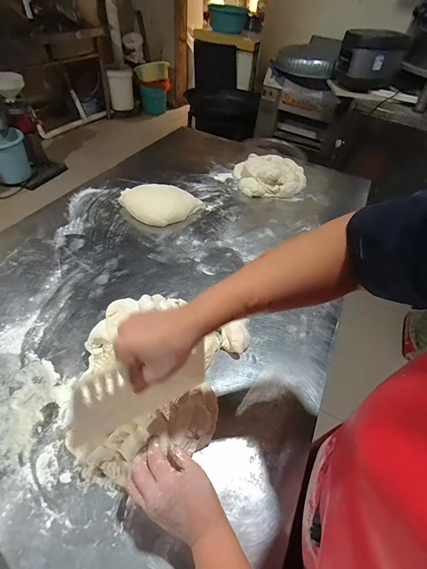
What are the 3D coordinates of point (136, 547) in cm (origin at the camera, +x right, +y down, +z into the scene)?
(-9.0, 30.8, 34.6)

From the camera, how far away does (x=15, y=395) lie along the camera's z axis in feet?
1.455

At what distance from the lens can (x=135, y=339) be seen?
0.274 metres

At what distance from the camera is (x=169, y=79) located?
2064 millimetres

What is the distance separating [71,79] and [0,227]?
3.345ft

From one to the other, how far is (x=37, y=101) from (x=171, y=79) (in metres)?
0.886

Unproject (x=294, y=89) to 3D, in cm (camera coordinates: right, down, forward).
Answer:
(38.6, -92.5, 140.6)

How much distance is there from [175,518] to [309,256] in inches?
11.65

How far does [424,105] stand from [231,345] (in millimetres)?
1209

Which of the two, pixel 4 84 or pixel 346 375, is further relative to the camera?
pixel 4 84

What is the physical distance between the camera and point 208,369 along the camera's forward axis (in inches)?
19.91

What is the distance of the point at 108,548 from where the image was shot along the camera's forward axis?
344 mm

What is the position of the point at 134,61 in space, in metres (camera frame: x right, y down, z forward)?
(-0.521, -1.472, 1.949)

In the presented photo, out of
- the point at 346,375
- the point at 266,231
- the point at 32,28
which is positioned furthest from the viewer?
the point at 32,28

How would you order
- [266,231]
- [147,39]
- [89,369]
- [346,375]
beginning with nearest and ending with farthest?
[89,369] < [346,375] < [266,231] < [147,39]

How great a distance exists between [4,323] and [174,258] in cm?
34.4

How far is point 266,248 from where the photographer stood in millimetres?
734

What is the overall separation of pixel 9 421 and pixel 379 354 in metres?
0.678

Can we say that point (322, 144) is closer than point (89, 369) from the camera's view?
No

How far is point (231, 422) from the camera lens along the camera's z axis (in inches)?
17.72

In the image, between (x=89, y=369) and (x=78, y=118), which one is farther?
(x=78, y=118)

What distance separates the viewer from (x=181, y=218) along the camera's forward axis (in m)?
0.762

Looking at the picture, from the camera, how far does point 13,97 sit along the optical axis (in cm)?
146.1
